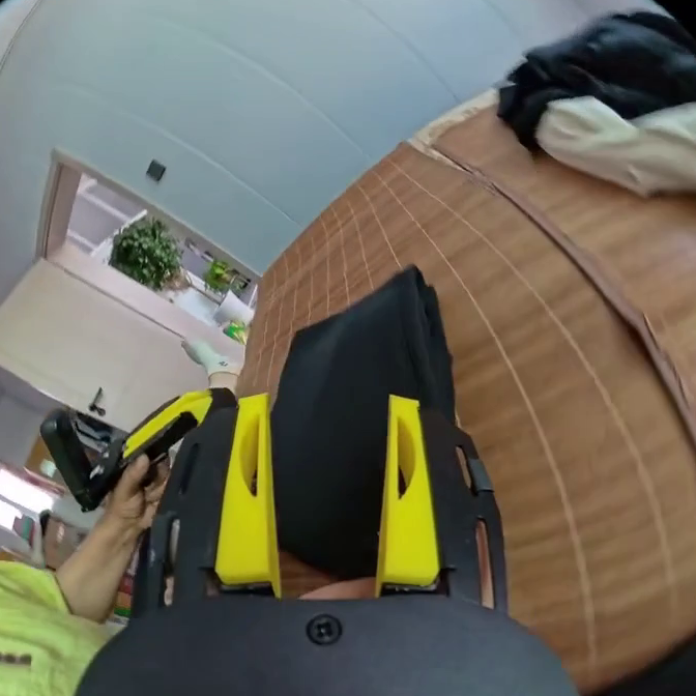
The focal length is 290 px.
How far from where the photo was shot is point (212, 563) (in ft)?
0.165

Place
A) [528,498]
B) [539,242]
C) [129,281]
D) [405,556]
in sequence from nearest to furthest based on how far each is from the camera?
[405,556]
[528,498]
[539,242]
[129,281]

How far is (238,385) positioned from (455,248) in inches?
25.36

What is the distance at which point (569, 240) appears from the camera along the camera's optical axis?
0.910 ft

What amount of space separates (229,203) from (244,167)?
237 mm

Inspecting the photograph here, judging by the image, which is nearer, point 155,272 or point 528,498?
point 528,498

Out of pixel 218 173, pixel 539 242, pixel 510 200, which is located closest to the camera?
pixel 539 242

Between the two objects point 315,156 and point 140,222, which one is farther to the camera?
point 140,222

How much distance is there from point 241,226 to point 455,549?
1889mm

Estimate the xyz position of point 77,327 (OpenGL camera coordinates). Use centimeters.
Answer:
(-197.2, 26.8, -158.1)

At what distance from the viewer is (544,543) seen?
0.154 meters

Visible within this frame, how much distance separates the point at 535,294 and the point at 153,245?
315.4 centimetres

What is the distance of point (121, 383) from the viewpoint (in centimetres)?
169.2

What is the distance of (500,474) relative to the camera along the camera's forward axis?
21.3 cm

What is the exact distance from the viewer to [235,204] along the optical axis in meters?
1.539

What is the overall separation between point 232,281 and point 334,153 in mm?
2475

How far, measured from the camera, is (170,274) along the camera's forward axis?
2726 mm

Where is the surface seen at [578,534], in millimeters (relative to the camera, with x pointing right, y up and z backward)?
(172, -122, -140)

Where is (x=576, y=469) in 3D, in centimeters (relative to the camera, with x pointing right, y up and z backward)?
(17.9, -8.3, -17.0)

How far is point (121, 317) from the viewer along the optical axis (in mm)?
1890

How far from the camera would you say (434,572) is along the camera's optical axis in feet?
0.171

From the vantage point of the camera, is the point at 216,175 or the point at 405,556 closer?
the point at 405,556

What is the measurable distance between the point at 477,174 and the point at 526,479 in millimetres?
541
